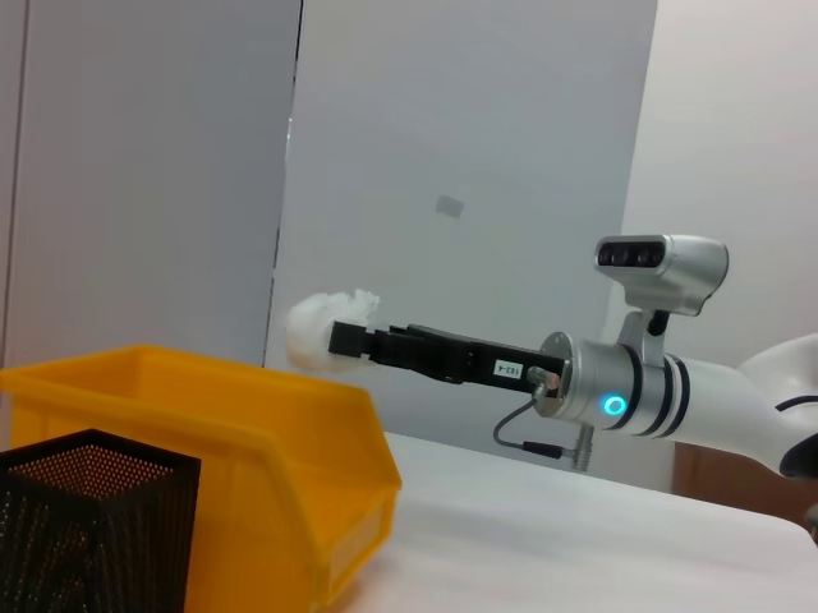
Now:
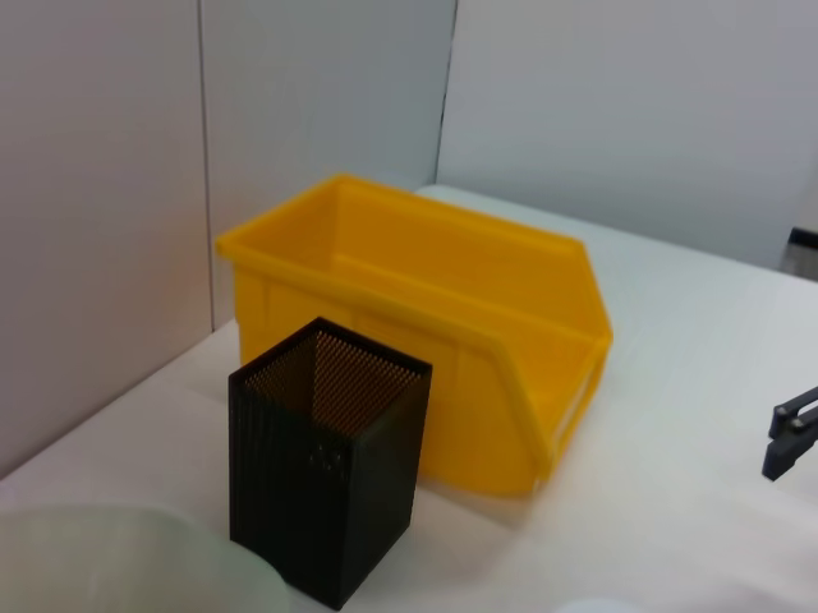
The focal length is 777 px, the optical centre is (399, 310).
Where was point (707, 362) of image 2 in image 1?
[503, 533]
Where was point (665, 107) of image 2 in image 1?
[463, 333]
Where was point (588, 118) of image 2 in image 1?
hidden
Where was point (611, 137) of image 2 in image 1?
hidden
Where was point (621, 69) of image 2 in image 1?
[423, 300]
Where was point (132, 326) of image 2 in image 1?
out of view
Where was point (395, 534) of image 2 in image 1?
out of view
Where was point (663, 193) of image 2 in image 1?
[471, 410]
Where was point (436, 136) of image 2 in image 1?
[260, 358]
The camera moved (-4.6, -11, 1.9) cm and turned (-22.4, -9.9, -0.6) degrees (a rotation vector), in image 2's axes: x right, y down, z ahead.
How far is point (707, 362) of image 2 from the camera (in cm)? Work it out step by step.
Same point in image 1: (503, 533)
Lens distortion: small
Without the rotation = (503, 533) rotated by (22.4, 9.9, 0.6) degrees = (639, 227)
Disparity in y = 227 - 362 = -135 px
Pixels from centre = 227 - 310 = -83 px
Depth = (focal length * move down - pixels from centre * move ahead) / disparity = (777 * (-11) - (-83) * 1.9) / (-135) = (-8547 - (-157.7)) / (-135) = -8389.3 / (-135) = 62.1 cm
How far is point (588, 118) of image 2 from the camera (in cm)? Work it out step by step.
Same point in image 1: hidden, so can't triangulate
Depth ≈ 84.8 cm
